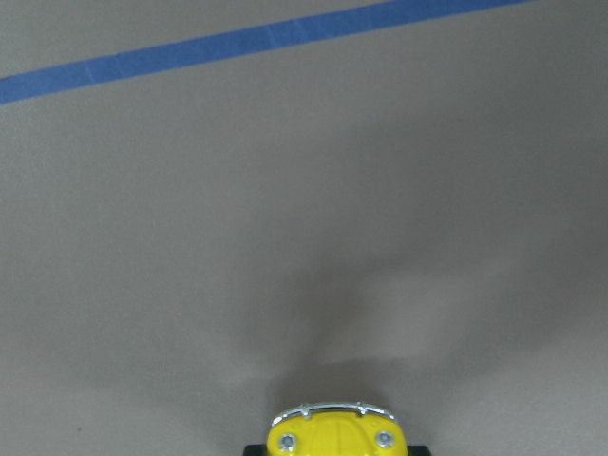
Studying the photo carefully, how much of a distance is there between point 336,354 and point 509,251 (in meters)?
0.078

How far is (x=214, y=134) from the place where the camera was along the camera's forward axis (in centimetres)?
17.1

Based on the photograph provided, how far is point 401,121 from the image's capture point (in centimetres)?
17.2

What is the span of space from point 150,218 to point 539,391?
163 millimetres

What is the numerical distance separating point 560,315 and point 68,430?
192 millimetres

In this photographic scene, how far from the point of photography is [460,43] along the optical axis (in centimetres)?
17.3

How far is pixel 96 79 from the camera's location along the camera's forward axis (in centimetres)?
17.2

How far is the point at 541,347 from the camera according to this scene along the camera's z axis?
0.169 m

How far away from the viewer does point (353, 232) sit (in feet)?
0.558

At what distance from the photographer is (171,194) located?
0.558 feet

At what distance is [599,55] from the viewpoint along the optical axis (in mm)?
173

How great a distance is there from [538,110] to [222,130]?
123 millimetres

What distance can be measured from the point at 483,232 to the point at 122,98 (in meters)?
0.149

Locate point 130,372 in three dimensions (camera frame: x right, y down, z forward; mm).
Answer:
(-66, 54, 167)

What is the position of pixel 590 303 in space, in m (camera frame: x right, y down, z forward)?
(0.111, 0.028, 0.170)

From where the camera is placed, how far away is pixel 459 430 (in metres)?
0.167

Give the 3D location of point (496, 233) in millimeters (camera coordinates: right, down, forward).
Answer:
(74, 1, 170)

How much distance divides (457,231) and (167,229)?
0.366 feet
